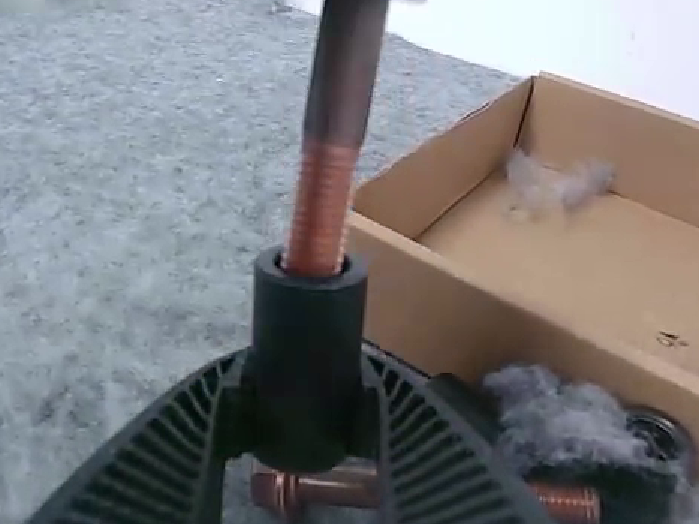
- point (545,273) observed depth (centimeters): 25.0
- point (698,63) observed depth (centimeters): 36.2
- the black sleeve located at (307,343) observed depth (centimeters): 10.6
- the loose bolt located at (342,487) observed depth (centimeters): 16.0
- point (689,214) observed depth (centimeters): 28.3
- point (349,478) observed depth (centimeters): 16.1
